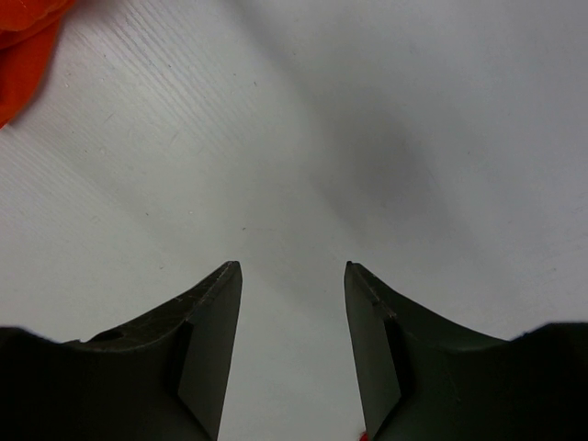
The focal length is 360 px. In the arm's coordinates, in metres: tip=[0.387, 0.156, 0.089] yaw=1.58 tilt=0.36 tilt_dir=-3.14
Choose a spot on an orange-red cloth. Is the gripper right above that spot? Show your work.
Orange-red cloth: at (29, 22)
Spot straight below the gripper: (292, 188)
Offset right in the picture ~ -0.116 m
Offset up in the picture ~ 0.091 m
Picture right, in the arm's axes = (cos(yaw), sin(yaw)) = (cos(1.58), sin(1.58)) = (-0.009, 1.000)
Picture up, in the arm's axes = (-sin(yaw), cos(yaw)) = (-1.000, -0.009)
Move = offset right * picture right + offset up * picture up = -0.116 * (-0.009, 1.000) + 0.091 * (-1.000, -0.009) = (-0.090, -0.117) m
Target = tip + move = (0.387, 0.156) + (-0.090, -0.117) = (0.297, 0.039) m
Distance to move = sqrt((-0.090)**2 + (-0.117)**2) = 0.148 m
Lined up (within 0.02 m)? 0.148 >= 0.02, so no
